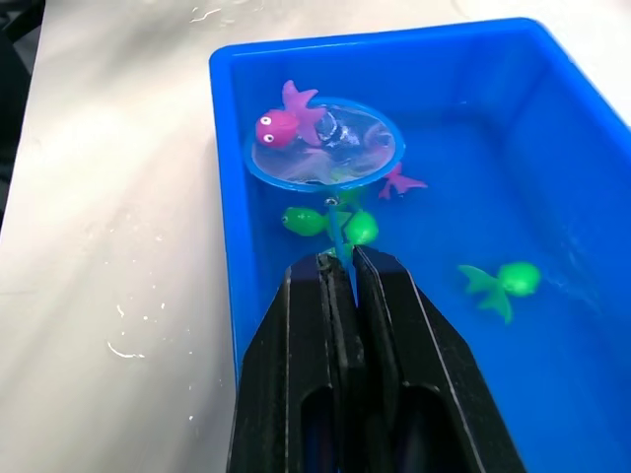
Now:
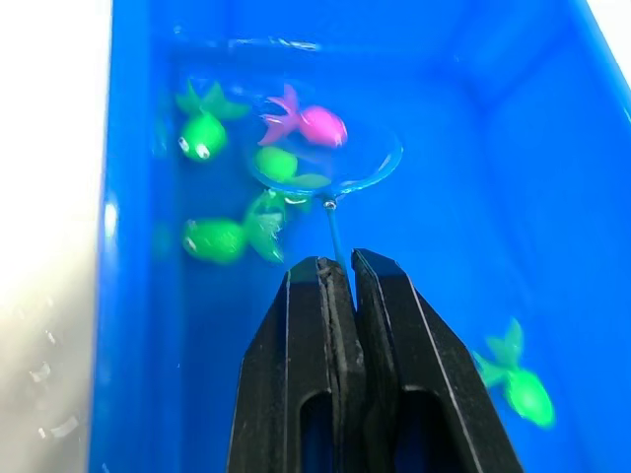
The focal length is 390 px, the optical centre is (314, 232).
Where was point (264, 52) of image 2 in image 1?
hidden
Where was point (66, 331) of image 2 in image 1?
[202, 361]
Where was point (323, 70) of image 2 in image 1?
hidden
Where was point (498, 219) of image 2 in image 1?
[541, 234]
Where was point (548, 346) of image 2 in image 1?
[611, 341]
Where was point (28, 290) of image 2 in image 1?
[174, 333]
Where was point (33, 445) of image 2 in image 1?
[189, 445]
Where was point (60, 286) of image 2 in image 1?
[195, 328]
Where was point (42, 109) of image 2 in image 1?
[171, 206]
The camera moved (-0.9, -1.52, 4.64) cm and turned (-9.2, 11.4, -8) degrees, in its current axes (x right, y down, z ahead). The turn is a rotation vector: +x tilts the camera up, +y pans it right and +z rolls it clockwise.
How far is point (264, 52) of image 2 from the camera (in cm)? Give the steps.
Same point in image 1: hidden, so can't triangulate
Estimated depth ~ 19.6 cm
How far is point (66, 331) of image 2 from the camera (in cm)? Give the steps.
Same point in image 1: (202, 361)
Lens distortion: small
With the camera's turn undone = (202, 361) rotated by (9.2, -11.4, 8) degrees = (104, 279)
Disparity in y = 279 - 331 = -52 px
Pixels from centre = 279 - 232 = 47 px
Depth = (focal length * move down - pixels from centre * move ahead) / disparity = (390 * (-1.52) - 47 * 4.64) / (-52) = (-592.8 - 218.08) / (-52) = -810.88 / (-52) = 15.6 cm
